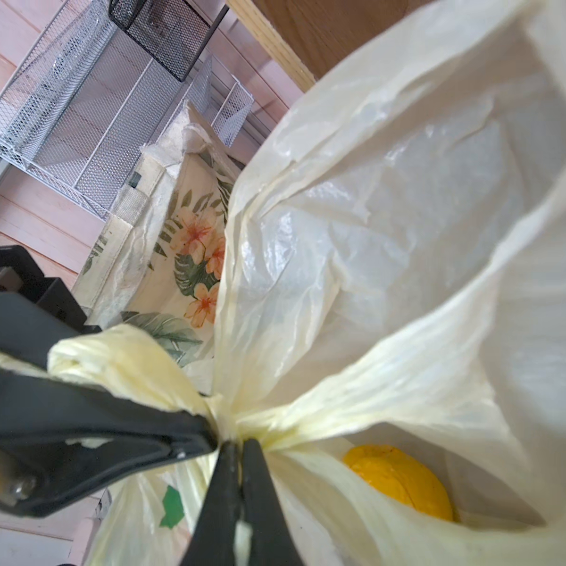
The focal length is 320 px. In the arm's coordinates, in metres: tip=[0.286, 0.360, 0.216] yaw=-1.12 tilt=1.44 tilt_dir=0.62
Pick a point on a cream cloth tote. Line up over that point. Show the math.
Cream cloth tote: pixel (193, 264)
Spot straight below the gripper: (233, 458)
Offset right in the image ≈ -0.050 m
Offset up in the image ≈ 0.144 m
Image right, in the arm's axes = (cos(yaw), sin(yaw)) = (cos(-1.12), sin(-1.12)) = (0.436, -0.900)
Image up, in the arm's axes = (-sin(yaw), cos(yaw)) = (0.900, 0.436)
Move = offset right × image right + offset up × image up = -0.050 × (0.436, -0.900) + 0.144 × (0.900, 0.436) = (0.108, 0.108) m
Target = tip + move = (0.286, 0.360) + (0.108, 0.108) = (0.394, 0.468) m
Distance to move = √(0.108² + 0.108²) = 0.153 m
Already lined up (within 0.02 m)? 0.153 ≥ 0.02, so no
